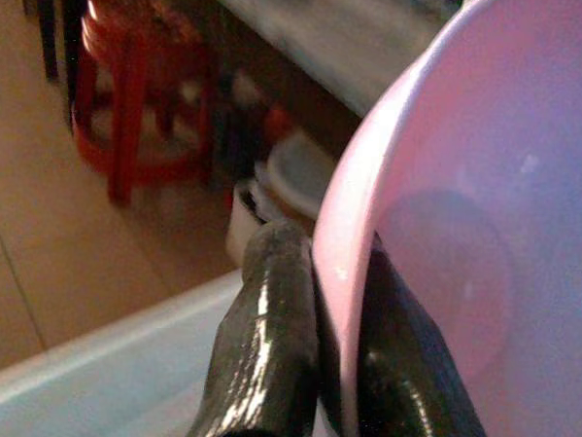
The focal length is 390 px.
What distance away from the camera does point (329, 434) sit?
6.2 centimetres

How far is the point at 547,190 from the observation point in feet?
0.456

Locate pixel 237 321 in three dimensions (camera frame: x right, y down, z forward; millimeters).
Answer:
(-8, 16, 61)

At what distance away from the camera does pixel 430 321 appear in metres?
0.064

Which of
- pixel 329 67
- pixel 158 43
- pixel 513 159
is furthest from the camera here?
pixel 158 43

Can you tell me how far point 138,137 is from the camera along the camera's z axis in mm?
938

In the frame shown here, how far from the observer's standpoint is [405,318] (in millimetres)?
61

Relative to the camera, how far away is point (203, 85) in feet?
3.137

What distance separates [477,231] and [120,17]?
0.974 m

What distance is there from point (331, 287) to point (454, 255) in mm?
88

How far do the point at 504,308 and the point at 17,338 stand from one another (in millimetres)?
910

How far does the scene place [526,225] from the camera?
14.4cm

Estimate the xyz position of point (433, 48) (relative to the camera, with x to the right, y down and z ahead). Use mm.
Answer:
(23, -27, 62)

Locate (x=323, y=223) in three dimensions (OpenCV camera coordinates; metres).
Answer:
(0.006, 0.001, 0.079)

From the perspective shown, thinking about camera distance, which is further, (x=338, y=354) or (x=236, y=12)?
(x=236, y=12)

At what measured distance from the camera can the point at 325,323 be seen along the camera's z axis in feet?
0.214

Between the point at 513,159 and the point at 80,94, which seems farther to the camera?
the point at 80,94

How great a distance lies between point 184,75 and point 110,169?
311 millimetres

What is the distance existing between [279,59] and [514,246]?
0.358 metres

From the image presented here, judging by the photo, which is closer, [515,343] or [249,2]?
[515,343]

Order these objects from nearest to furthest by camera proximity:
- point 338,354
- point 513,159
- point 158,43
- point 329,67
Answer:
point 338,354, point 513,159, point 329,67, point 158,43

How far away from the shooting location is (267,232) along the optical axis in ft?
0.261

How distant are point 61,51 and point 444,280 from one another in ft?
3.884
